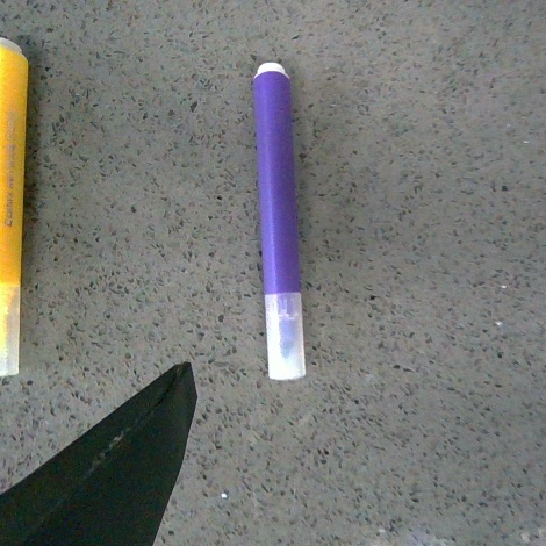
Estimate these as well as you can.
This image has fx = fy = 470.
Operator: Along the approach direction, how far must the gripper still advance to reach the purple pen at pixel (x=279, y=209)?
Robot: 105 millimeters
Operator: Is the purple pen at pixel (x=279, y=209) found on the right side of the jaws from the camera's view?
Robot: no
